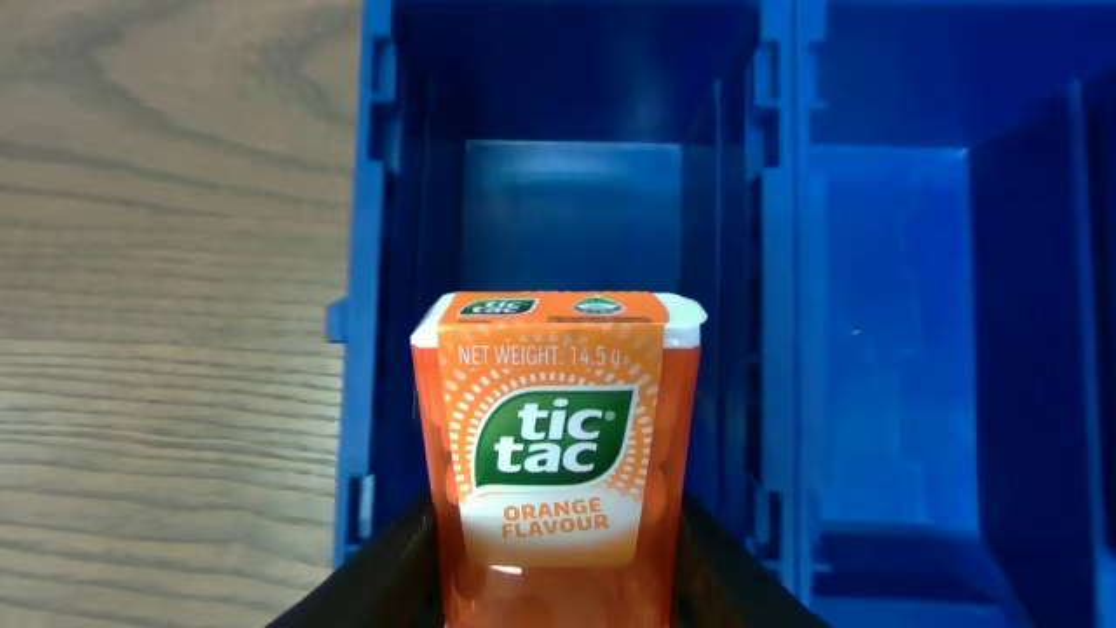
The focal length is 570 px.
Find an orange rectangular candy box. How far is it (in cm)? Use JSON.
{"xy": [555, 372], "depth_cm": 6.7}
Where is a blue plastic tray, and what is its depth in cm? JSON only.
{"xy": [780, 128], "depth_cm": 12.3}
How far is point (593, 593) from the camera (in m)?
0.073
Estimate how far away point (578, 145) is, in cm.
20.7
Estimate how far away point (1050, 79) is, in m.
0.151
